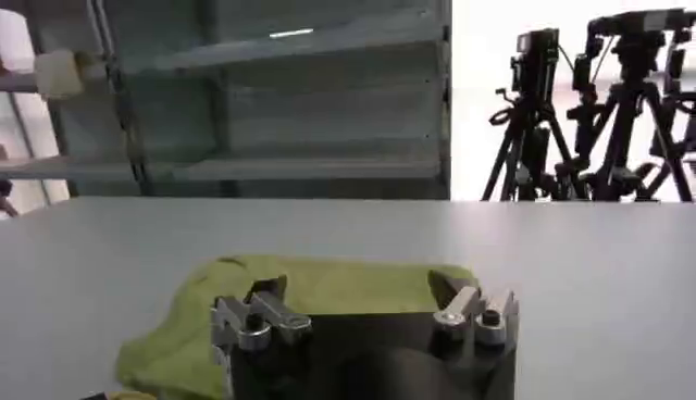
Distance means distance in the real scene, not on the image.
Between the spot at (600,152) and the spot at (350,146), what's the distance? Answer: The Euclidean distance from the spot at (600,152) to the spot at (350,146) measures 2.6 feet.
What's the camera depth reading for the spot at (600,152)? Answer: The z-distance from the camera to the spot at (600,152) is 3.5 feet.
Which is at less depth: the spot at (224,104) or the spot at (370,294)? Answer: Of the spot at (224,104) and the spot at (370,294), the lower depth value goes to the spot at (370,294).
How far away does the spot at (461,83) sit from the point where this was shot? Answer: The spot at (461,83) has a depth from the camera of 4.2 feet.
